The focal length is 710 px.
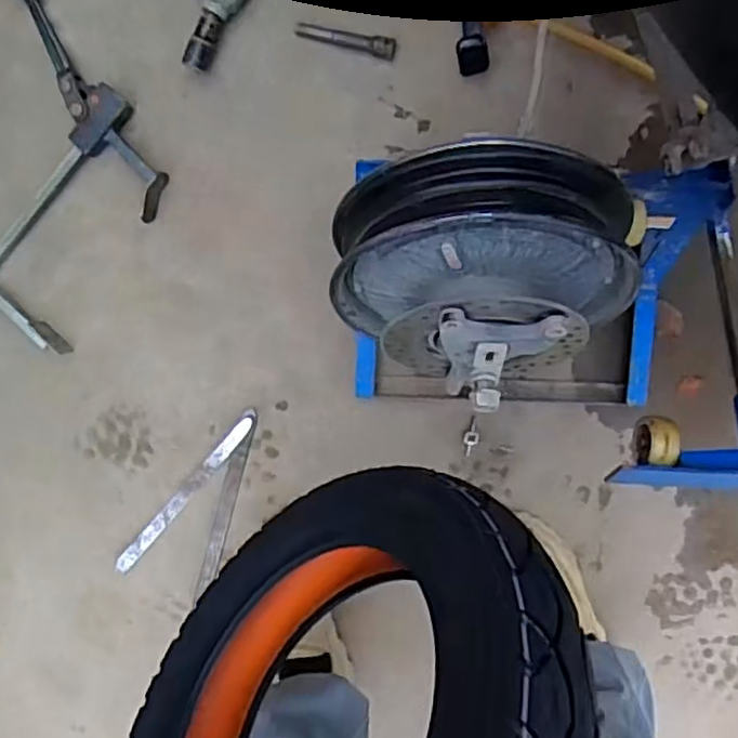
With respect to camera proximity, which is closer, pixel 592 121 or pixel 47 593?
pixel 592 121

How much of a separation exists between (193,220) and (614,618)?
77.4 centimetres

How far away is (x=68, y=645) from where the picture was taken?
3.338 ft

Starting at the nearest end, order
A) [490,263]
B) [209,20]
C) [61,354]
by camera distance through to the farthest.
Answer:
[490,263] < [209,20] < [61,354]

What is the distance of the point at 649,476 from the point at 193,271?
599mm

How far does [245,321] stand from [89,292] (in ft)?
0.68

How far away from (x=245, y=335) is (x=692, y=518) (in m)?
0.65

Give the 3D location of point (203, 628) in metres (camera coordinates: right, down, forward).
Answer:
(-0.141, 0.221, 0.605)

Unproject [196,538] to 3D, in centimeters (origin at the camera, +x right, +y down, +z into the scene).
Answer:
(-24.0, 23.6, 98.7)

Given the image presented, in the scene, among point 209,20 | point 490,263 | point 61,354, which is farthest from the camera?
point 61,354

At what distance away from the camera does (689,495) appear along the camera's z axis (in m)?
0.96

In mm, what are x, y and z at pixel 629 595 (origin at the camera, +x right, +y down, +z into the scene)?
(356, 311, 970)

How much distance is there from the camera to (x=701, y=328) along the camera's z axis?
3.061ft

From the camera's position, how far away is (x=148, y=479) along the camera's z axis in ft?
3.15

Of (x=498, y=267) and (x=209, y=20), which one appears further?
(x=209, y=20)

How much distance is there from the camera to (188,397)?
0.94m

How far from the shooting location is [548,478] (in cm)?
95.2

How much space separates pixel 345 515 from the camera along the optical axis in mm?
564

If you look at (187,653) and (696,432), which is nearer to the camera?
(187,653)

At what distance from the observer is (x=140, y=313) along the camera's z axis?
0.92 meters

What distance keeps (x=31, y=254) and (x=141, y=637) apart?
55.1 centimetres

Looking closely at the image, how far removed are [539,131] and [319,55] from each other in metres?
0.28

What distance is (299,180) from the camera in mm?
872
